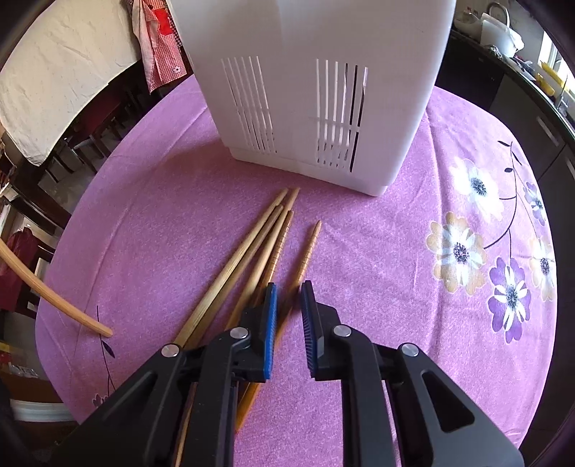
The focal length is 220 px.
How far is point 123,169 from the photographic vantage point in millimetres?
203

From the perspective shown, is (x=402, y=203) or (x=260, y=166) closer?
(x=402, y=203)

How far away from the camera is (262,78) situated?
0.308 ft

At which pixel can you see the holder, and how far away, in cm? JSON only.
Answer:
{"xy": [305, 89], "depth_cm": 9.3}

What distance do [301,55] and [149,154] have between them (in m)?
0.210

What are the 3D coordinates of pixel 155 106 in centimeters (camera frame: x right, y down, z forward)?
(-20.9, -20.9, 26.4)

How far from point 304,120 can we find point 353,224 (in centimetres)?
7.4

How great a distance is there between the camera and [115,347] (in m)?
0.119

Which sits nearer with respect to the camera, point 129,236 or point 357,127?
point 357,127

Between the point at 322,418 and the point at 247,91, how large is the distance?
193 millimetres

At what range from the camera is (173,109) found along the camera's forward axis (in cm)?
24.7

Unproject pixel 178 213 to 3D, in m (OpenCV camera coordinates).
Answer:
(-0.087, -0.019, 0.163)

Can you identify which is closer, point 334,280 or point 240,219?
point 334,280

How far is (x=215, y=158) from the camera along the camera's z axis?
0.185m

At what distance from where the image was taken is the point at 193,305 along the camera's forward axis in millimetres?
131

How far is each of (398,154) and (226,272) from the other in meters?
0.125

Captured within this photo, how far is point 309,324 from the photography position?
0.084 metres

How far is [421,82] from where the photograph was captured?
0.063 meters
